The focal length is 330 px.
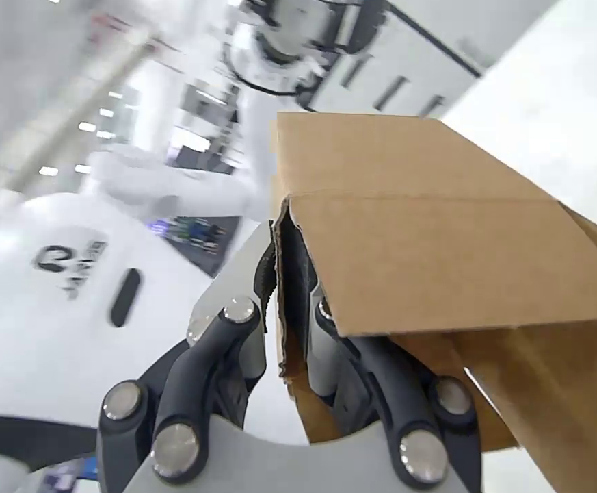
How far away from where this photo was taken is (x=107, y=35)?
5.23 meters

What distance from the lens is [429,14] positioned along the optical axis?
0.77 metres

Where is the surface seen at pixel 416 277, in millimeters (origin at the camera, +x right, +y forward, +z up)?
(29, 81, -8)

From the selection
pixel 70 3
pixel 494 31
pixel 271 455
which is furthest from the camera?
pixel 70 3

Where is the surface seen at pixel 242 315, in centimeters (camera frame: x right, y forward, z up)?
(-1.6, 8.9, -1.9)

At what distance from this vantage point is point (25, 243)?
0.33 metres

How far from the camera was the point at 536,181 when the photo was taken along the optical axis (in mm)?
475

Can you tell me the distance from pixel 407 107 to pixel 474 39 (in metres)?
0.26

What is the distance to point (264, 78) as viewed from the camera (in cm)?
42.0

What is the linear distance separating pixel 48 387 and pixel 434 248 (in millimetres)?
353

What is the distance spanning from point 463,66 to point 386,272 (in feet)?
3.41

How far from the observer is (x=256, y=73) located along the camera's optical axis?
41.5 cm

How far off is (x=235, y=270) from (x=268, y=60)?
14.59 inches

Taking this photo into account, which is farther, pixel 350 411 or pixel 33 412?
pixel 33 412

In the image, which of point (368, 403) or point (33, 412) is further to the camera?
point (33, 412)

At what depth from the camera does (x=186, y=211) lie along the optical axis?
57.3 cm

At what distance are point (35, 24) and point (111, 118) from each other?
5.340 ft

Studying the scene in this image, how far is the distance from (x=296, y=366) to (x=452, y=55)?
1013 mm

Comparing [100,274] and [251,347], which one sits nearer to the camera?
[251,347]

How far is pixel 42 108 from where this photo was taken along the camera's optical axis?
459.0 cm

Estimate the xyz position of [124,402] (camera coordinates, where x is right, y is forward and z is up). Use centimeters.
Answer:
(-3.8, 7.1, -3.3)

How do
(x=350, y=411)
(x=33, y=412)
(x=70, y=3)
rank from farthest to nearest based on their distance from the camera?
(x=70, y=3) > (x=33, y=412) > (x=350, y=411)

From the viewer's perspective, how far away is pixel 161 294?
1.302 ft
